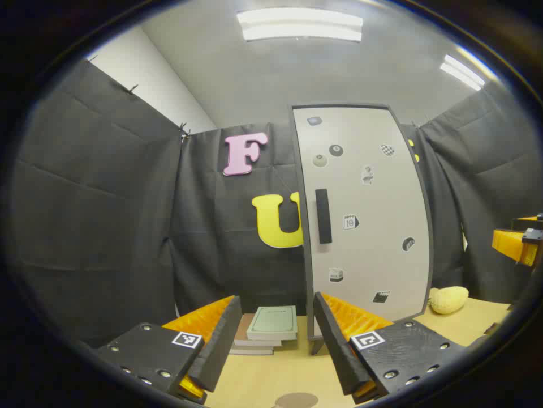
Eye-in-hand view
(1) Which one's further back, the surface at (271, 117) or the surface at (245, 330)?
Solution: surface at (271, 117)
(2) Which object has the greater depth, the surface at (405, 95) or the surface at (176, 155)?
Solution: surface at (405, 95)
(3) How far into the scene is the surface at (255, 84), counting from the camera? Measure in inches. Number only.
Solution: 75.7
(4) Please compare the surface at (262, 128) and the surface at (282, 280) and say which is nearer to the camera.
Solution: surface at (282, 280)
